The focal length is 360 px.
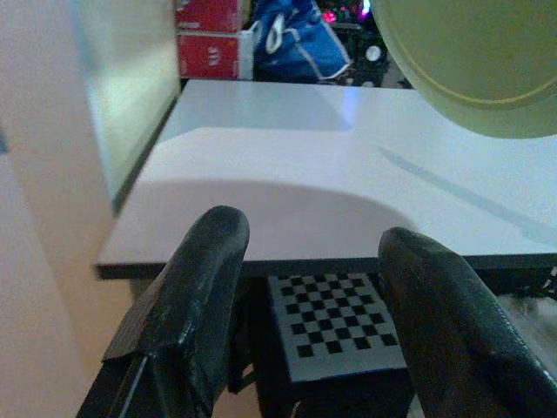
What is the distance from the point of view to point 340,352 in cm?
76.1

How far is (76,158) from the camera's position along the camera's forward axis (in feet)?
1.232

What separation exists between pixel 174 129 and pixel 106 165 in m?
0.151

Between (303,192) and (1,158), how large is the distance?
32.0 cm

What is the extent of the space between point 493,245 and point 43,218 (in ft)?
1.558

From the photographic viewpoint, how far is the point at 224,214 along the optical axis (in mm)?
94

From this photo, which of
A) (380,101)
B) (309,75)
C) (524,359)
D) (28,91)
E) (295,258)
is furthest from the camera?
(309,75)

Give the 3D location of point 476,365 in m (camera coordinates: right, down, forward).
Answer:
(0.032, 0.026, 0.058)

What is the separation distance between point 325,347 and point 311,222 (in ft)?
1.764

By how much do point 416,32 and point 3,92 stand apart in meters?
0.379

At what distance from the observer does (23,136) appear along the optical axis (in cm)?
35.7

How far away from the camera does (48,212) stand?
0.408 metres

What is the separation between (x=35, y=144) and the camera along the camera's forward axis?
1.193ft

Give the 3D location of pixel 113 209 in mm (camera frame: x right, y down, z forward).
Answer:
(-198, -1, 417)

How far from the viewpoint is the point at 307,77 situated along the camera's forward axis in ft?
3.273

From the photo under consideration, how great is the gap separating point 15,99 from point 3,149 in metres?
0.061

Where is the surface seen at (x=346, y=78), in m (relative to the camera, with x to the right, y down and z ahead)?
(0.188, -0.378, 1.015)

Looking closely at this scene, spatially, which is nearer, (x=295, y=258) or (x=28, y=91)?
(x=295, y=258)

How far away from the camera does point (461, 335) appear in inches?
2.43

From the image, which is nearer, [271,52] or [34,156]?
[34,156]

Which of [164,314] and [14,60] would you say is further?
[14,60]

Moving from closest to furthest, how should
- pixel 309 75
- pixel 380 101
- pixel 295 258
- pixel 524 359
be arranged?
pixel 524 359
pixel 295 258
pixel 380 101
pixel 309 75

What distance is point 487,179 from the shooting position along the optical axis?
1.407 feet
